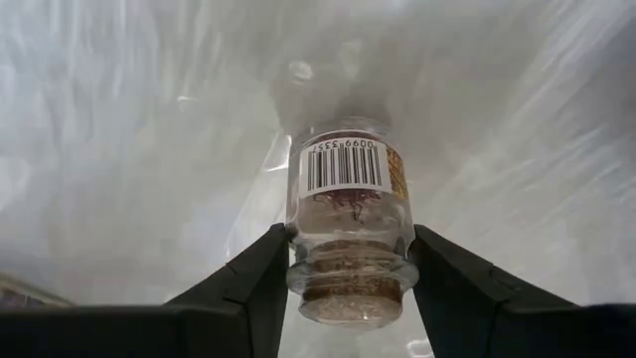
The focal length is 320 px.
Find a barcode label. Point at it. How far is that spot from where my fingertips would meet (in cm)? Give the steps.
Where the fingertips would meet: pixel (350, 238), depth ≈ 11.0 cm
Barcode label: pixel (344, 167), depth ≈ 9.9 cm
Forward = object depth − fingertip depth = 9.9 − 11.0 = -1.1 cm
Right of the fingertips ≈ -0.3 cm
Down from the fingertips ≈ -2.4 cm
Straight-line distance = √(forward² + right² + down²) = √((-1.1)² + (-0.3)² + (-2.4)²) = 2.7 cm
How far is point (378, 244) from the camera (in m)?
0.09
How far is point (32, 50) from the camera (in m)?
0.10
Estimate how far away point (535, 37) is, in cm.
10.4
